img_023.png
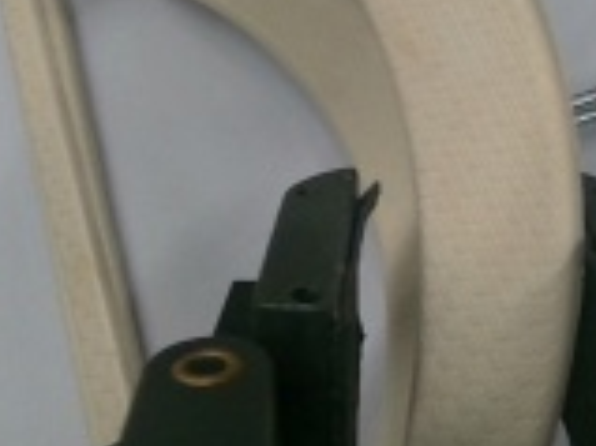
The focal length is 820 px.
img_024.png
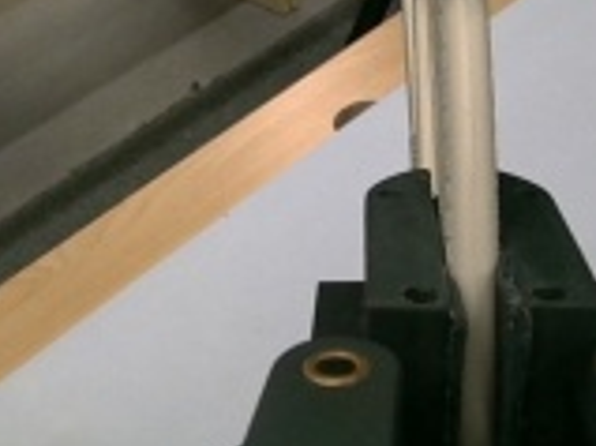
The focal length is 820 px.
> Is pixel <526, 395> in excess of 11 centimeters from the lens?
no
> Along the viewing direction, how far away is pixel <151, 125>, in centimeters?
167.8 centimeters
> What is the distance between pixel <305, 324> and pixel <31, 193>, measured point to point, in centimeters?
123.4 centimeters
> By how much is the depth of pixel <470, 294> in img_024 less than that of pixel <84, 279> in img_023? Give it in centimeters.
5.6 centimeters
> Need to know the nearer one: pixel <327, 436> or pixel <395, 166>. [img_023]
pixel <327, 436>
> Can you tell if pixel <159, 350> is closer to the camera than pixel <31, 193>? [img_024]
yes
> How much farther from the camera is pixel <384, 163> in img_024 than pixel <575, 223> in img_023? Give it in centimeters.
49.4 centimeters
